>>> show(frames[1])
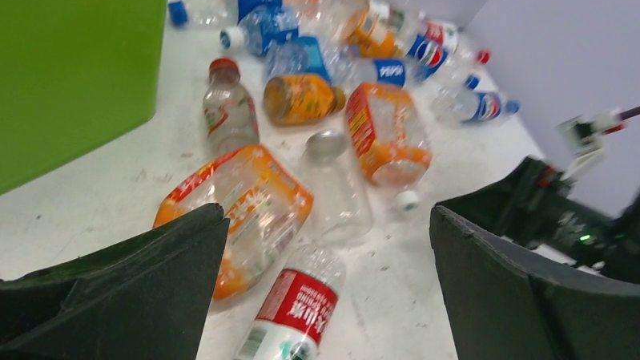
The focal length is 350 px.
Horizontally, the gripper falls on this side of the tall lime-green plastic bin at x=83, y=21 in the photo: right
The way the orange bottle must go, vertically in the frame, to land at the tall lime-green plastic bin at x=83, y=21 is up.
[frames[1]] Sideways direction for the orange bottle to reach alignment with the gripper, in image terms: right.
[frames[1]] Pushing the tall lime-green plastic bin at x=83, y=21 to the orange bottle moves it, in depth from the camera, farther
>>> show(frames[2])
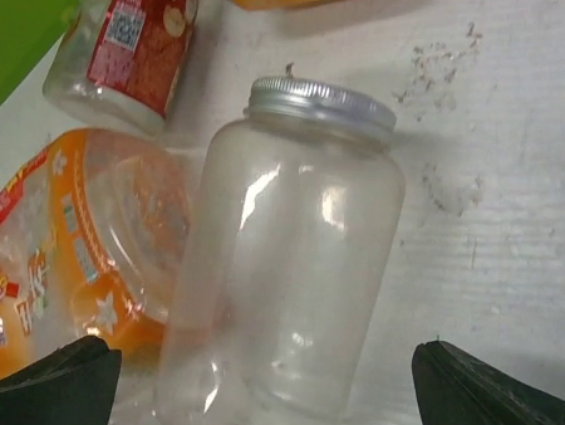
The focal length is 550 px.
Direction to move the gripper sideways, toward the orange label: left.
